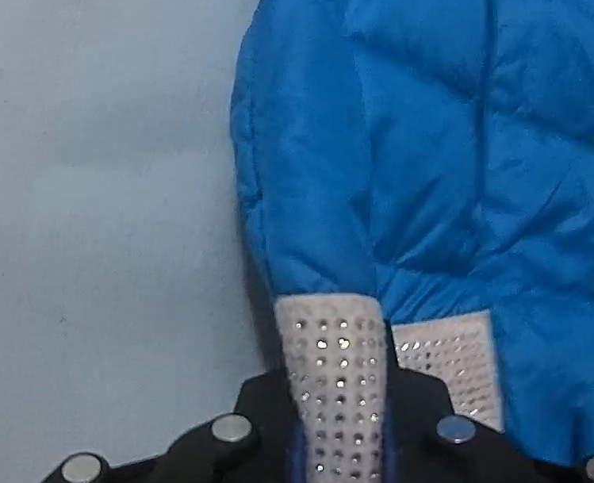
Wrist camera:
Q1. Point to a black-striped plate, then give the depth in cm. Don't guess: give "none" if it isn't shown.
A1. none

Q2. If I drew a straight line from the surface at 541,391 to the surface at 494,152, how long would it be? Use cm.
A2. 7.6

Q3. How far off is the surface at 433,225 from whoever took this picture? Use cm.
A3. 12.8

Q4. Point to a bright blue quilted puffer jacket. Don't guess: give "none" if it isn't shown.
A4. 507,80

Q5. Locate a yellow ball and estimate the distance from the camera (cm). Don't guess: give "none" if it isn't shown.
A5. none

